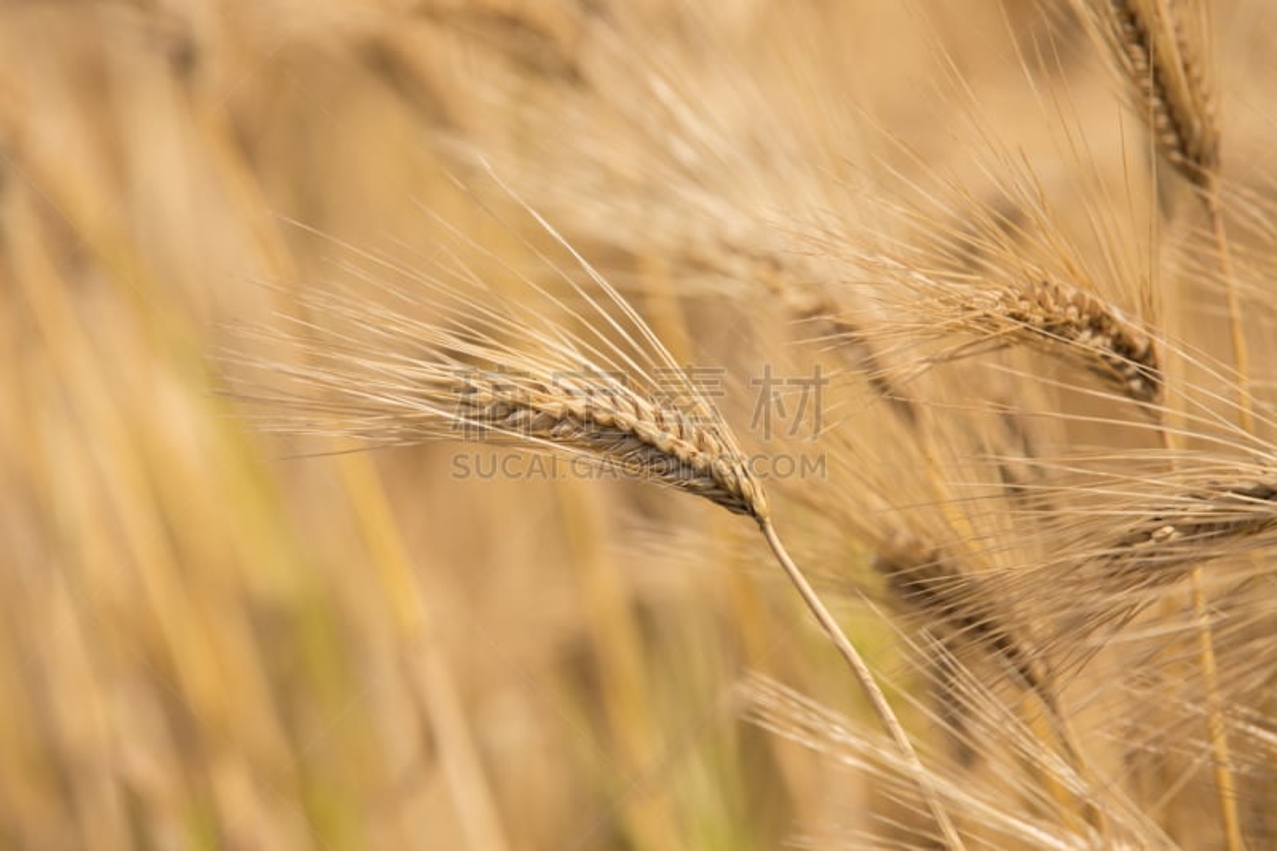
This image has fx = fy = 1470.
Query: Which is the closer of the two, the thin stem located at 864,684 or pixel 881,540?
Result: The thin stem located at 864,684.
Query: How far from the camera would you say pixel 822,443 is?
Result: About 42.6 centimetres.
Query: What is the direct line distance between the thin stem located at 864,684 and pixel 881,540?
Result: About 8.1 centimetres.
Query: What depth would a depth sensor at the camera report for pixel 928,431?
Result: About 42.0 centimetres.
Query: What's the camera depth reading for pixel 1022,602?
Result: About 36.7 centimetres.
